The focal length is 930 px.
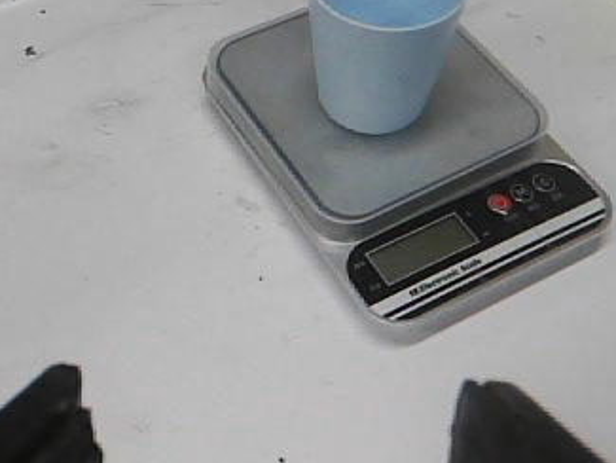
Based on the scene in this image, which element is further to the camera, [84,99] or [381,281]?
[84,99]

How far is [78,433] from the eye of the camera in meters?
0.110

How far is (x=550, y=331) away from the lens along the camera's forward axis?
18.01 inches

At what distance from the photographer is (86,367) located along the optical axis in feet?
1.431

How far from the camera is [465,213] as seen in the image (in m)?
0.470

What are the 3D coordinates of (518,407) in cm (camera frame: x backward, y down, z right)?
(-10.6, 2.0, 2.4)

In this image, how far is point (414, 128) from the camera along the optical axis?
1.585ft

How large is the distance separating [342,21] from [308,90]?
91mm

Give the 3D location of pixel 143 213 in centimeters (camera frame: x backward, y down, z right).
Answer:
(-49.1, -1.0, -8.8)

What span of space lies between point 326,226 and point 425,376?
0.085m

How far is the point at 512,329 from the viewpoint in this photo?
457mm

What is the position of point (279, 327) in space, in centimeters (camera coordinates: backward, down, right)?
(-45.3, 4.7, -1.4)

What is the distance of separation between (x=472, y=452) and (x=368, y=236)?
345 millimetres

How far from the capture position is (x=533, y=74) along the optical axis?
0.564m

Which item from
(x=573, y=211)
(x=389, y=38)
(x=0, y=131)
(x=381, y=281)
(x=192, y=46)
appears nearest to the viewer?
(x=389, y=38)

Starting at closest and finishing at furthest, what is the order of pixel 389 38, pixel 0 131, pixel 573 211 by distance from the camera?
pixel 389 38 < pixel 573 211 < pixel 0 131

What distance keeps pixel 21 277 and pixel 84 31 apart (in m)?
0.183

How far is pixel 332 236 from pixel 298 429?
9.5 centimetres

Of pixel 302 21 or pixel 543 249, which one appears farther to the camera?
pixel 302 21

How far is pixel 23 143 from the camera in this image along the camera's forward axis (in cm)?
51.8

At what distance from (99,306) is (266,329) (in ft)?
0.273

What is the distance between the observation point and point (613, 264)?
1.581 feet

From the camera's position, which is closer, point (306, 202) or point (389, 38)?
point (389, 38)
